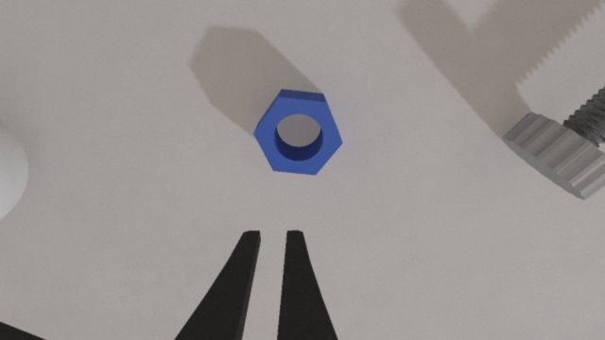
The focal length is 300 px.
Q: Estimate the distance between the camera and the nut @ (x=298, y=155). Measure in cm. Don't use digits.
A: fourteen centimetres
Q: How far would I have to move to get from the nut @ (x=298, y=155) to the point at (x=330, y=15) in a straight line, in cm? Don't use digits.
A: six centimetres
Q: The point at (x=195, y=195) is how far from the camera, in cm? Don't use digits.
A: sixteen centimetres
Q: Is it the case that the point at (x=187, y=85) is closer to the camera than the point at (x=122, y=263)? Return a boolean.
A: true
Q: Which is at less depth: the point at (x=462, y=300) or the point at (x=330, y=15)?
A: the point at (x=330, y=15)
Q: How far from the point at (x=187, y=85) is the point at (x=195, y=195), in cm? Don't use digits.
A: six centimetres
